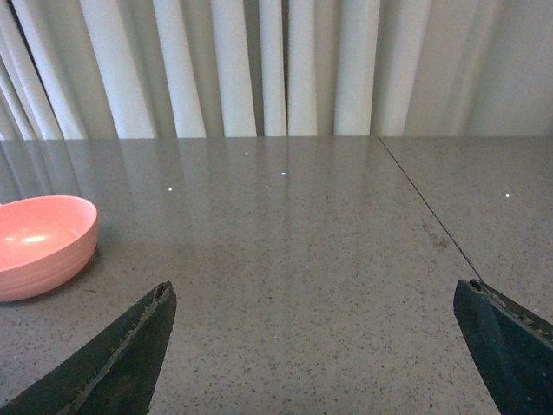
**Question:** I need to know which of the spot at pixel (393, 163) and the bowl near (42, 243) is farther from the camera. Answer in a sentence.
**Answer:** That's the spot at pixel (393, 163).

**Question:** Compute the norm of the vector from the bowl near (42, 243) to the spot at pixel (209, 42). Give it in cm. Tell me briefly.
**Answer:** 47.3 centimeters

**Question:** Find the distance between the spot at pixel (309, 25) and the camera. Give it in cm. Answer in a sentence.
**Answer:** That's 61.7 centimeters.

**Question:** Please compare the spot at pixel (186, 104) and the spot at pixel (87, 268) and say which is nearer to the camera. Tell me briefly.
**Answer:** The spot at pixel (87, 268), I think.

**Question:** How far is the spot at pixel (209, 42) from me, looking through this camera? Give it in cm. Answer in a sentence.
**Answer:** The spot at pixel (209, 42) sits about 66.2 centimeters away.

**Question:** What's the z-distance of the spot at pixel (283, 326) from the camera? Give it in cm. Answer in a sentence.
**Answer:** I'd say 28.6 centimeters.

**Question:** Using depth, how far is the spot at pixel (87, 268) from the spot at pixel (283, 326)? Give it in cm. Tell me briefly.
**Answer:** Estimated: 21.8 centimeters.

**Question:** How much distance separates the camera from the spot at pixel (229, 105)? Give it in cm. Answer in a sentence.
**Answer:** The depth is 70.3 centimeters.

